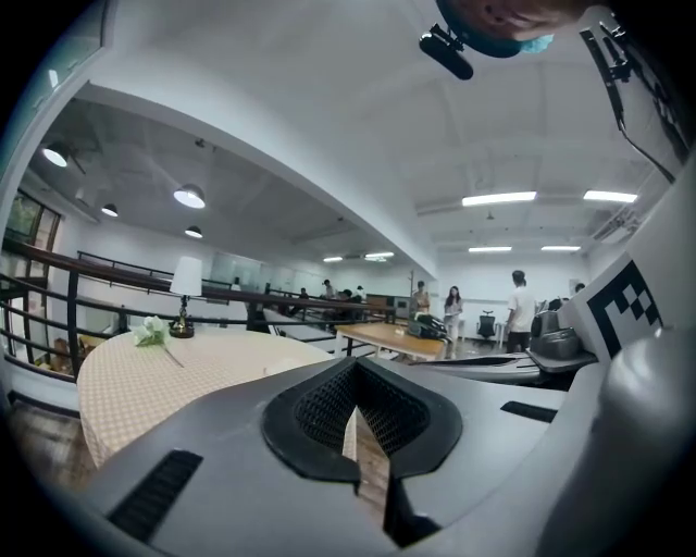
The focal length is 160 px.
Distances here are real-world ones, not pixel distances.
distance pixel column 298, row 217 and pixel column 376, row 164 About 290.8 cm.
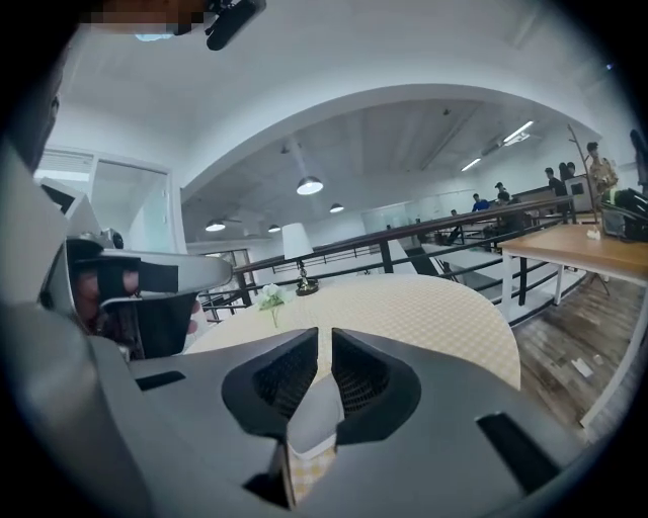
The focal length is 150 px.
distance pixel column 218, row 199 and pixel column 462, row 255 About 684.1 cm.
